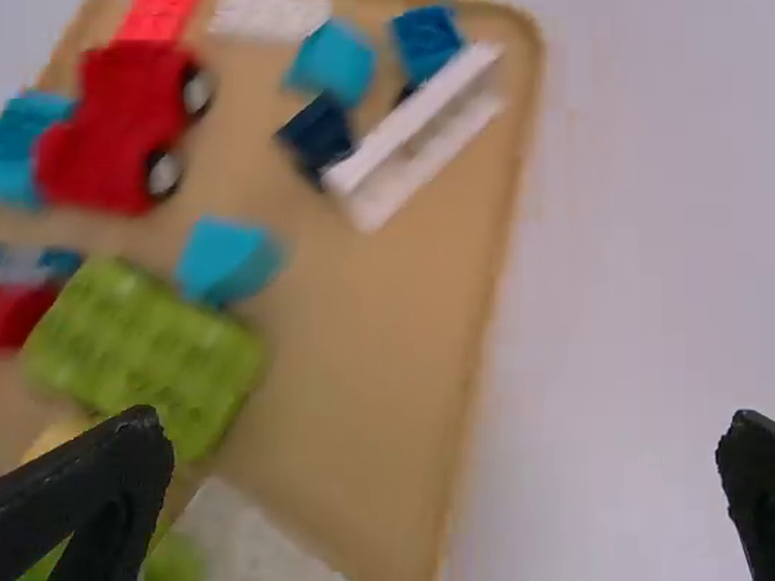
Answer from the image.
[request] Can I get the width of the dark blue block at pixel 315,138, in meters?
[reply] About 0.033 meters, judging by the image.
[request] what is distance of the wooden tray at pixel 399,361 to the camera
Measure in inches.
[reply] About 9.9 inches from the camera.
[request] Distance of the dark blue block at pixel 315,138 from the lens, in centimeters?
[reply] The camera is 26.2 centimeters from the dark blue block at pixel 315,138.
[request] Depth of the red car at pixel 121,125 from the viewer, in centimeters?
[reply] That's 27.9 centimeters.
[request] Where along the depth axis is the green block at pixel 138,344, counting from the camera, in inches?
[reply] I'd estimate 9.4 inches.
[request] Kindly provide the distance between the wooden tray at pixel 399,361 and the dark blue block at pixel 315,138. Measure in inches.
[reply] Just about 4.2 inches.
